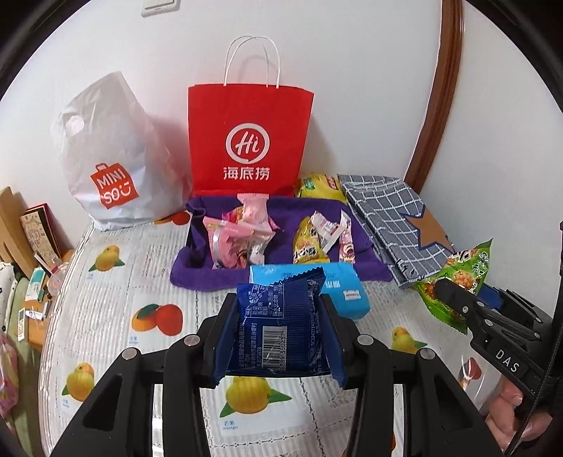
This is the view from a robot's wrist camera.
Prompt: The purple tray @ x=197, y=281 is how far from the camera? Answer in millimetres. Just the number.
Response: 300

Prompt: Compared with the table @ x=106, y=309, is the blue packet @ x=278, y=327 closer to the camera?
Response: yes

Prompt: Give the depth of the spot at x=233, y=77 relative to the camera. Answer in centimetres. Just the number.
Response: 37

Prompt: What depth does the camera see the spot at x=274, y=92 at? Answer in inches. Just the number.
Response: 12

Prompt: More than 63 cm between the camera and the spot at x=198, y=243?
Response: no

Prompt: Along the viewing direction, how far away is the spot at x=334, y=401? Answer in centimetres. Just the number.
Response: 21

